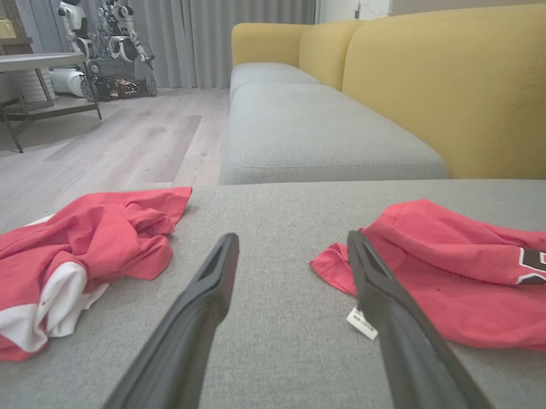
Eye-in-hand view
the spot at column 105, row 105 depth ... 260.8 centimeters
point-to-point distance the spot at column 105, row 105–the spot at column 339, row 318 ... 302.1 centimeters
distance from camera to the spot at column 427, row 266 ... 24.7 centimeters
distance camera to the spot at column 28, row 144 ... 171.4 centimeters
point-to-point distance the spot at column 254, row 122–the spot at column 53, row 144 ... 153.7 centimeters
the spot at column 79, row 332 depth estimate ... 22.3 centimeters
